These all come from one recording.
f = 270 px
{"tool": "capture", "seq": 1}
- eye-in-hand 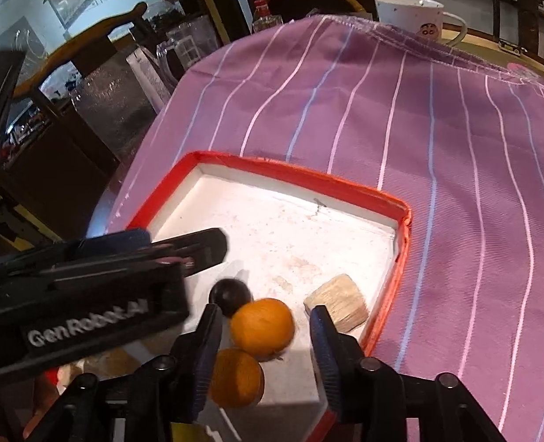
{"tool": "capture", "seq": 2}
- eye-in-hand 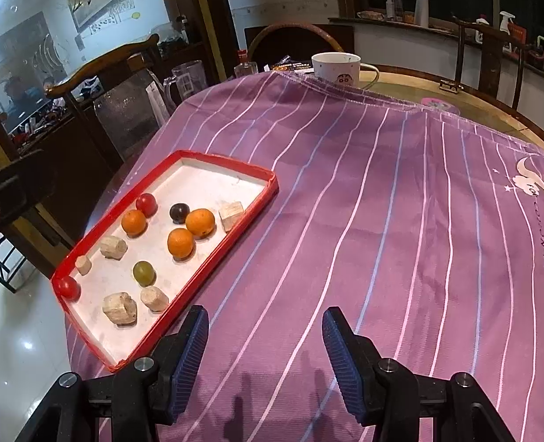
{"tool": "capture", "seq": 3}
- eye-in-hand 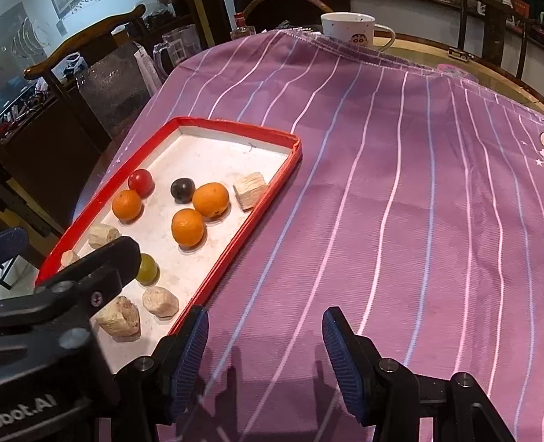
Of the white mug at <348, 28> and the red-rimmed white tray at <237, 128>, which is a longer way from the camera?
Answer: the white mug
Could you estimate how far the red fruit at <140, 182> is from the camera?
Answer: 28.6 cm
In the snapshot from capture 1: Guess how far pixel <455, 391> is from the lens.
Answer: 5.5 cm
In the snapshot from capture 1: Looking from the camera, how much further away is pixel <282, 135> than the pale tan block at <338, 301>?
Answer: 10.6 cm
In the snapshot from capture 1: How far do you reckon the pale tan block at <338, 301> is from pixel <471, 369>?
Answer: 9.6 cm
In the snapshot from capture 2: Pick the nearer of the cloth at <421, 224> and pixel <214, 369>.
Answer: pixel <214, 369>
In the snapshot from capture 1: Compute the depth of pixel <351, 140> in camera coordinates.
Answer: 21.5 cm
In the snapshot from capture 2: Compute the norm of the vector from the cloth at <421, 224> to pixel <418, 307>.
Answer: 10.8 cm
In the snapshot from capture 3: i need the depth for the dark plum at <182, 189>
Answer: 26.8 cm
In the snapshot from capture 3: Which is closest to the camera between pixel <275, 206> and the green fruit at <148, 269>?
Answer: the green fruit at <148, 269>
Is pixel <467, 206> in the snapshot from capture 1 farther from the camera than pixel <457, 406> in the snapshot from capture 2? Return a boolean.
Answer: true
